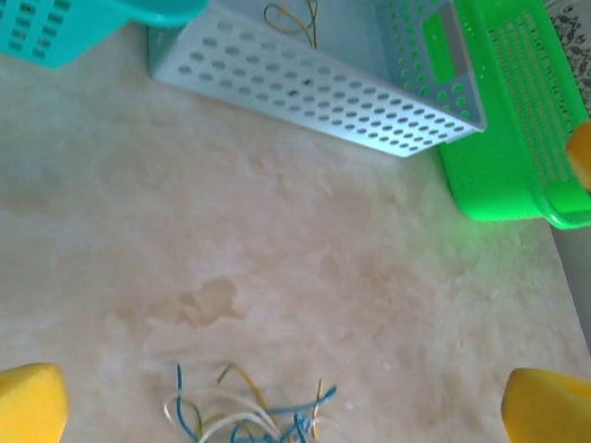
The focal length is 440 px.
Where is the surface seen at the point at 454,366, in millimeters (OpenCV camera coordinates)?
(145, 133, 401)

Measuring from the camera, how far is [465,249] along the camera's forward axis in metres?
0.477

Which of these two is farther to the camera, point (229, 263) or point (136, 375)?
point (229, 263)

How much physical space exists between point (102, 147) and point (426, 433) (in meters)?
0.319

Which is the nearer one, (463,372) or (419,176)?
(463,372)

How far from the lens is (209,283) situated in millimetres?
264

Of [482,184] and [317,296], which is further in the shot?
[482,184]

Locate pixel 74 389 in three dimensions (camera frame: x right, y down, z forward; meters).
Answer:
(-0.104, 0.079, 0.200)

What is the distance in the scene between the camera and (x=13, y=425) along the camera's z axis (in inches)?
3.00

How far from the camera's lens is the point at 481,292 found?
0.472 m

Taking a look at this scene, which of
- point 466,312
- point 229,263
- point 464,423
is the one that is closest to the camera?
point 229,263

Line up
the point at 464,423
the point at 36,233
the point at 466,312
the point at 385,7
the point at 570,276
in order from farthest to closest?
the point at 570,276, the point at 385,7, the point at 466,312, the point at 464,423, the point at 36,233

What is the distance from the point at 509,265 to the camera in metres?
0.535

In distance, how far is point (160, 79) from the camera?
10.98 inches

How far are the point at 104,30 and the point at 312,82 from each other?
137mm

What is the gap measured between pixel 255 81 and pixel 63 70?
0.114 m

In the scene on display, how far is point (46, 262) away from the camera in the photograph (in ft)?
0.684

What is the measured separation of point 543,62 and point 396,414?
0.526 meters

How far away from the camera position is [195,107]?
29.6 cm

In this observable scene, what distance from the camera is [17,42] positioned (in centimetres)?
20.8

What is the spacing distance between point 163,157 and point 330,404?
19.7 cm

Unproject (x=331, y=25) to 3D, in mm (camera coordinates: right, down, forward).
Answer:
(35, -192, 430)

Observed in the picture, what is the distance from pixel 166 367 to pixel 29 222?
0.102 m
